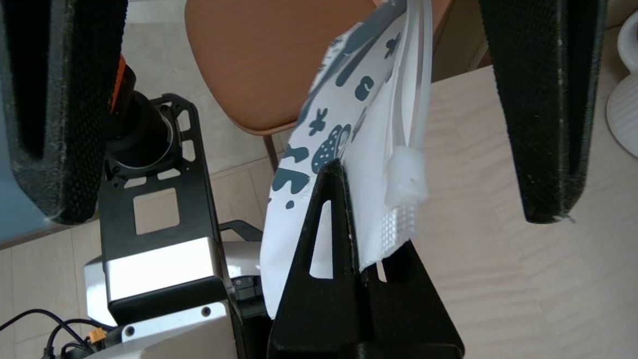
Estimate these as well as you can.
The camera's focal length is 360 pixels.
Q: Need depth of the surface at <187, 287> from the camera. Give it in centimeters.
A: Roughly 44 cm.
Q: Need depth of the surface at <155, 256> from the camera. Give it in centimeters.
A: Roughly 46 cm.
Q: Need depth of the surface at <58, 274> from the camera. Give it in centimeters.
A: Roughly 113 cm.
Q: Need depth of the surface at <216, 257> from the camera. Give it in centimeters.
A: Roughly 46 cm.
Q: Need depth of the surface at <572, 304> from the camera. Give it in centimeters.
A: Roughly 26 cm.
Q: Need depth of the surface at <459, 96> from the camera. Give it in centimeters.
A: Roughly 33 cm.
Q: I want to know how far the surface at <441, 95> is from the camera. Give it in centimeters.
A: It's roughly 33 cm from the lens.
